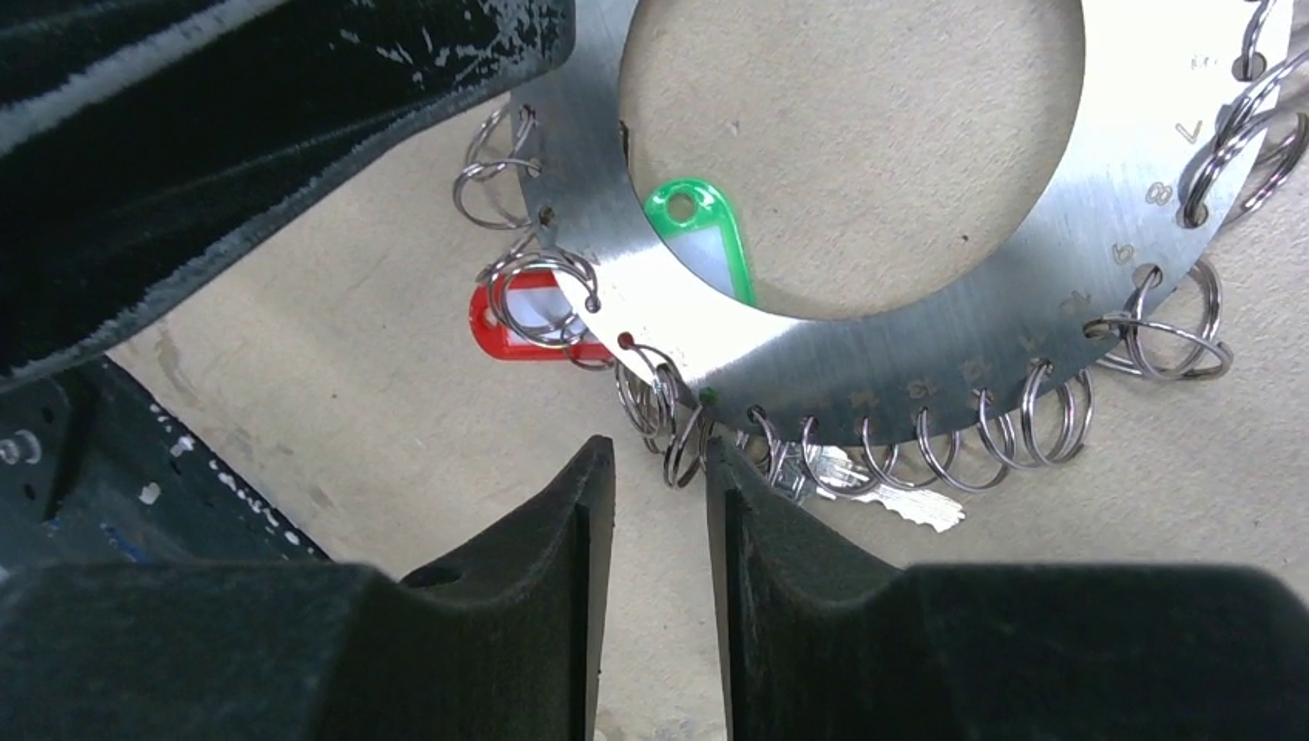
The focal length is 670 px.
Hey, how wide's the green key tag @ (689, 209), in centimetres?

My estimate is 1.4 centimetres.

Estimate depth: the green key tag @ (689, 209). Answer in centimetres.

Around 14.9 centimetres.

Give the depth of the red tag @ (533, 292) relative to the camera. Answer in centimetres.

Approximately 16.9 centimetres.

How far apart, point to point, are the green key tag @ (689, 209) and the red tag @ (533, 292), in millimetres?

Estimated: 46 millimetres.

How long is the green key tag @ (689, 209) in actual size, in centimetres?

Roughly 3.0 centimetres.

